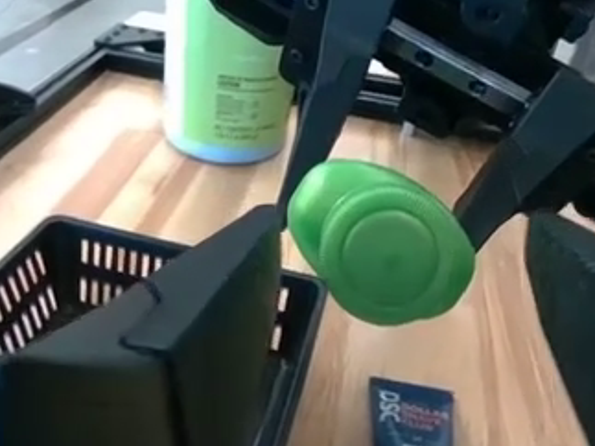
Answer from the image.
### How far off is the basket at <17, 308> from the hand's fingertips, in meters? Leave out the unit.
0.260

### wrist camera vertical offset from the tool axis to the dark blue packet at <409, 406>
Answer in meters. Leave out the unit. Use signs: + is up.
-0.175

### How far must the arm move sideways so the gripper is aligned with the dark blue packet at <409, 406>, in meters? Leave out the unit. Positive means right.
0.020

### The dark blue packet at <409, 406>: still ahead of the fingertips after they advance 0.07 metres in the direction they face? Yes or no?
yes

